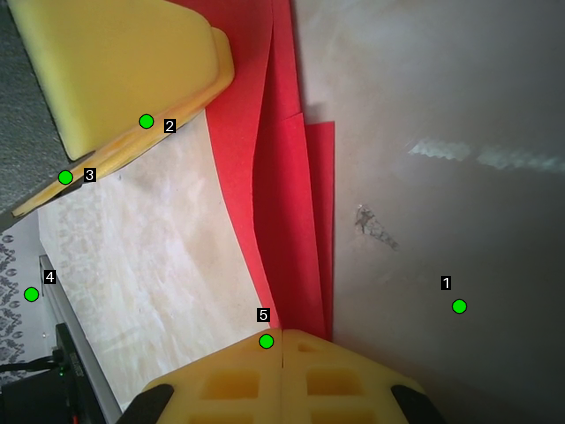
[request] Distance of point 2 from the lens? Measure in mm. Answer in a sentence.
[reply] That's 73 mm.
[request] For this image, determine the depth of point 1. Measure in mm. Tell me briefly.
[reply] Close to 62 mm.
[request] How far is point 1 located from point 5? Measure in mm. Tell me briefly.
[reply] Looks like 43 mm.
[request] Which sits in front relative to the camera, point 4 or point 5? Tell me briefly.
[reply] Point 5, it seems.
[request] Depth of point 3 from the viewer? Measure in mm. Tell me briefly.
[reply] Looks like 71 mm.
